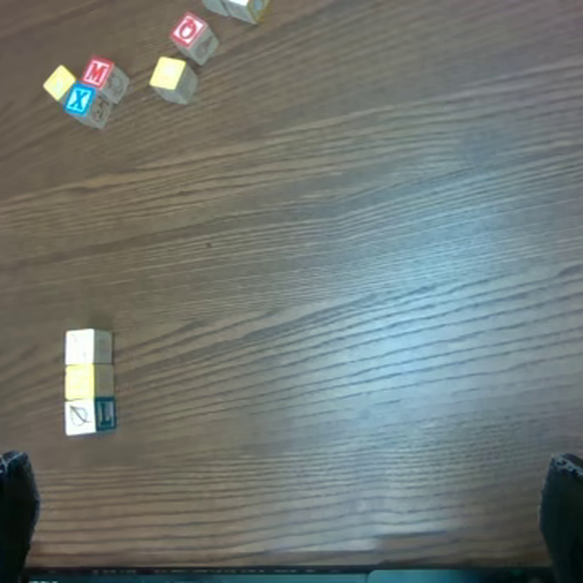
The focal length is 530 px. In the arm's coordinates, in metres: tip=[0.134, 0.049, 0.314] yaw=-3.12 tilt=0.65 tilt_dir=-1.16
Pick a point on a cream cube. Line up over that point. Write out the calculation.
Cream cube: at (89, 342)
Going straight down, the gripper lands at: (404, 403)
Gap right in the image: about -0.273 m
Gap up in the image: about 0.049 m
Image right, in the arm's axes = (cos(yaw), sin(yaw)) = (cos(-3.12), sin(-3.12)) = (-1.000, -0.022)
Image up, in the arm's axes = (-sin(yaw), cos(yaw)) = (0.022, -1.000)
Move = gap right * image right + gap up * image up = -0.273 * (-1.000, -0.022) + 0.049 * (0.022, -1.000) = (0.274, -0.043) m
New position = tip + move = (0.134, 0.049) + (0.274, -0.043) = (0.408, 0.006) m
Length of the move = sqrt(0.274^2 + (-0.043)^2) = 0.277 m
Already lined up (within 0.02 m)? 0.277 >= 0.02, so no
